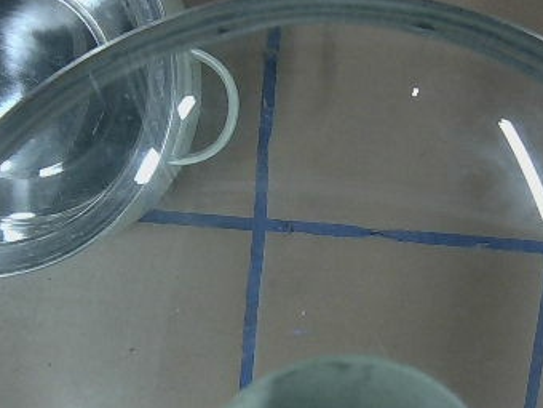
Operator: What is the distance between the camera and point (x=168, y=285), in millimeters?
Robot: 584 mm
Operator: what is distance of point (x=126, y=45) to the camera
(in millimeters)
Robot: 185 mm
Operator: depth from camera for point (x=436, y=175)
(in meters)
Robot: 0.571 m
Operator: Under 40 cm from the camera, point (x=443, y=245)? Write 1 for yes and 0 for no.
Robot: 0
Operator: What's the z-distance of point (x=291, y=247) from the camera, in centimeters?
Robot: 58.0 cm
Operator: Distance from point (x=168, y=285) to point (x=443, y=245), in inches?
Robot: 8.6 in
